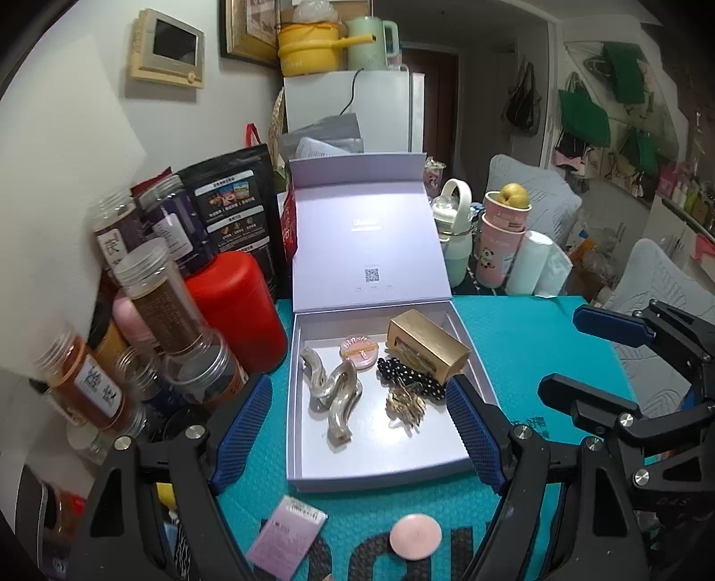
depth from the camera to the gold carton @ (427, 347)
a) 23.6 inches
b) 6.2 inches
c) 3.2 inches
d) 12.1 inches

d) 12.1 inches

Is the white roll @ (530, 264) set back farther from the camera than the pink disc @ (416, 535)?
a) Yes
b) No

a) Yes

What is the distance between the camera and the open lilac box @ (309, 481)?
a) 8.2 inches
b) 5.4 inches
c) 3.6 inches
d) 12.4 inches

a) 8.2 inches

